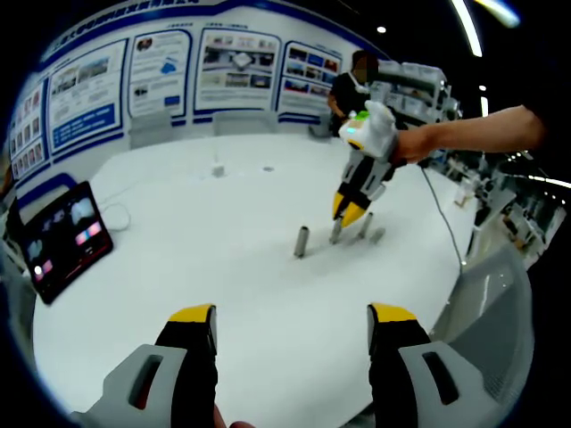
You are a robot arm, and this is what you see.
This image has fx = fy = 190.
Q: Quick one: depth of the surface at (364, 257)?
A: 322 millimeters
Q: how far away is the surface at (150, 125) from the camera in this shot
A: 1288 millimeters
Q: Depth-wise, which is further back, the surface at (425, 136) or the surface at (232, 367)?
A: the surface at (425, 136)
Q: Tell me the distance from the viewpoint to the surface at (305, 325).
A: 207 millimeters
